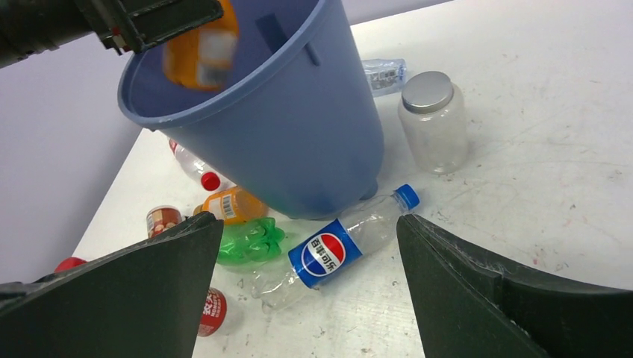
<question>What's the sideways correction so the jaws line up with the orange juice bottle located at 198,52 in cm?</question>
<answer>9.8 centimeters left</answer>
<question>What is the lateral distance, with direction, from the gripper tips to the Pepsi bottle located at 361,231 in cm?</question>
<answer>5.9 centimeters right</answer>
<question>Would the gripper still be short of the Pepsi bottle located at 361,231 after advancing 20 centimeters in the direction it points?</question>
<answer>no</answer>
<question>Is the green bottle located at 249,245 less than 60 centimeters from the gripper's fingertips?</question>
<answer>yes</answer>
